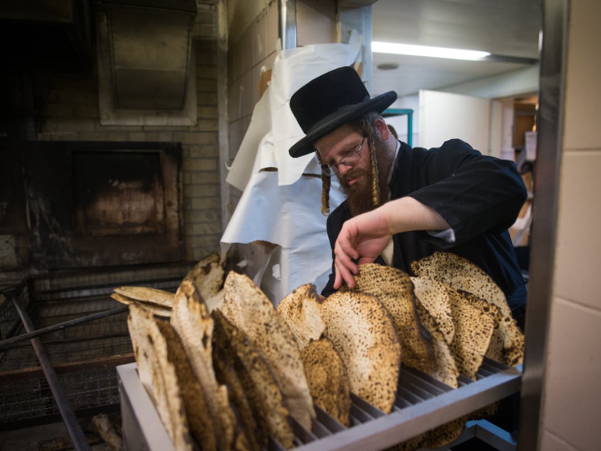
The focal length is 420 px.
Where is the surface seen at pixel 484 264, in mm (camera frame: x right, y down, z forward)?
(577, 121, 1321)

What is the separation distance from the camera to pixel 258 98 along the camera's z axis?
2.61m

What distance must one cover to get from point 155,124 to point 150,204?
64 centimetres

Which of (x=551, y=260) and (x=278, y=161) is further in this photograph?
(x=278, y=161)

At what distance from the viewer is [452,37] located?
11.5 ft

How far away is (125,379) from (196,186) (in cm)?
295

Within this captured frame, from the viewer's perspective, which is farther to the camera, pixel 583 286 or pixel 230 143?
pixel 230 143

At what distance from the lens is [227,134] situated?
3.52 metres

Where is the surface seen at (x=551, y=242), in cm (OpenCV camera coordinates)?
(38, 3, 65)

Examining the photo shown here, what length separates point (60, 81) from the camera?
10.3 ft

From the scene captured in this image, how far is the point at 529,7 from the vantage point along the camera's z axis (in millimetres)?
2768

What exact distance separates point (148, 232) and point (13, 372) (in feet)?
6.15

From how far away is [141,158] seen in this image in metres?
3.28

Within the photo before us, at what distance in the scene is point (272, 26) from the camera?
2.31 meters

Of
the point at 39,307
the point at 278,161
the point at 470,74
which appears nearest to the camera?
the point at 278,161

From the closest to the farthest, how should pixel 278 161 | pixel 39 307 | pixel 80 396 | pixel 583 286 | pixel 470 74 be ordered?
pixel 583 286, pixel 278 161, pixel 80 396, pixel 39 307, pixel 470 74

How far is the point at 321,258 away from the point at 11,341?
1.35 metres

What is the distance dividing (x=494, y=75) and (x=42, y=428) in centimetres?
580

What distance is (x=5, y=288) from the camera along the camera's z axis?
3.05 meters

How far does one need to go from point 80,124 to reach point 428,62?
3.46 metres

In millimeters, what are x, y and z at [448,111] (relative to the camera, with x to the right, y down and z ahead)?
(1878, -1445, 5349)

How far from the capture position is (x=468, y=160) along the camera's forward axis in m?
1.30
